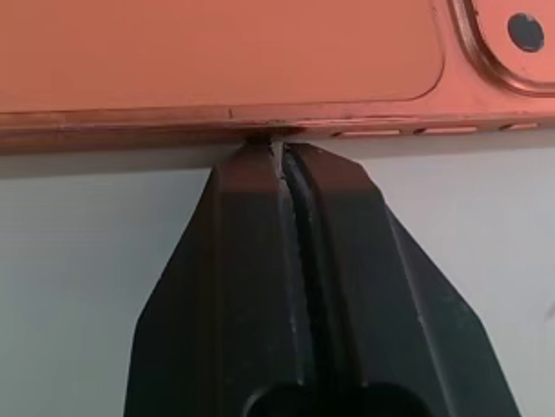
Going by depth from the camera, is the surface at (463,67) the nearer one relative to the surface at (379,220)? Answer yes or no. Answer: No
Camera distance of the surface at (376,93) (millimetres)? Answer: 99 millimetres
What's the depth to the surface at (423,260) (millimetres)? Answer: 71 millimetres
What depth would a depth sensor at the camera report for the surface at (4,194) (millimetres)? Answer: 87 millimetres
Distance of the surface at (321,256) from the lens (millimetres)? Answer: 69 millimetres
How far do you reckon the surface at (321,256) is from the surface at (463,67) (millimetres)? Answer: 50 millimetres
